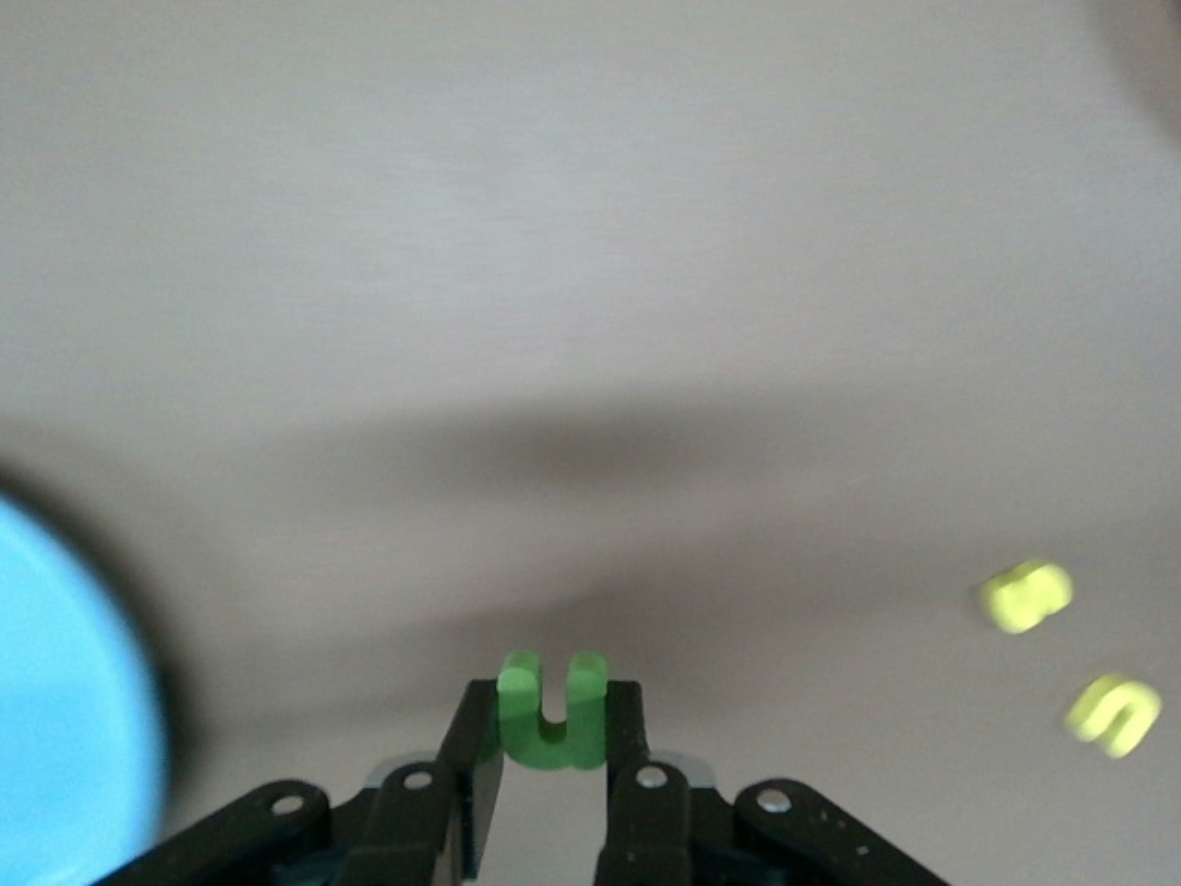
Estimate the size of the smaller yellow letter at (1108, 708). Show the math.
Physical span ≈ 2.6 cm
Edges: (1085, 692), (1145, 735)
Span in pixels = √((1145 − 1085)² + (735 − 692)²) = 74 px
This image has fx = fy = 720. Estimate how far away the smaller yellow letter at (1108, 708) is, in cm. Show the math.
Depth = focal length × physical span ÷ span in pixels = 720 × 2.6 ÷ 74 = 25.3 cm
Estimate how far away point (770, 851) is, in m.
0.102
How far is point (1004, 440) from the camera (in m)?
0.246
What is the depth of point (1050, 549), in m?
0.254
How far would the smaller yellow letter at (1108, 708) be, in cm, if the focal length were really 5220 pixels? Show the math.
Depth = focal length × physical span ÷ span in pixels = 5220 × 2.6 ÷ 74 = 183.4 cm
